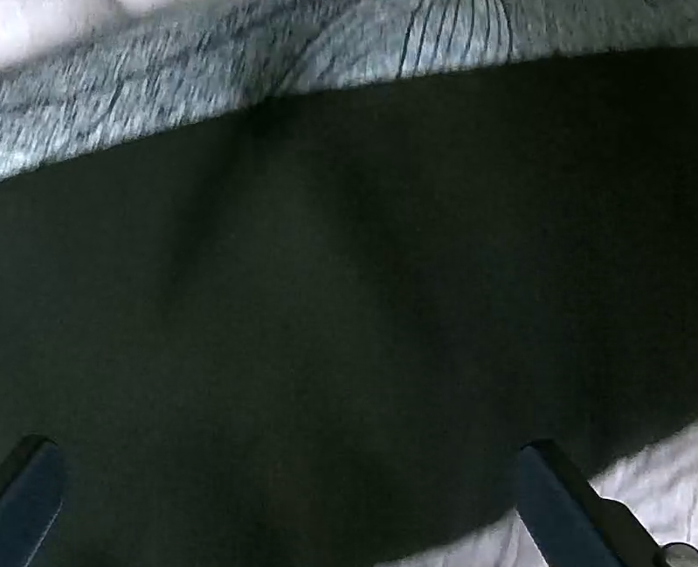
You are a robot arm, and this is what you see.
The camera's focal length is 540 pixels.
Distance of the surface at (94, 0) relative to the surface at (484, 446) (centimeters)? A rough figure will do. 22
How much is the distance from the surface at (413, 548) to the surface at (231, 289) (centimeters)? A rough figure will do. 11
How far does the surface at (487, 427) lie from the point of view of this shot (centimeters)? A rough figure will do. 17
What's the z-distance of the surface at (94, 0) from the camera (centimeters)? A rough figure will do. 18
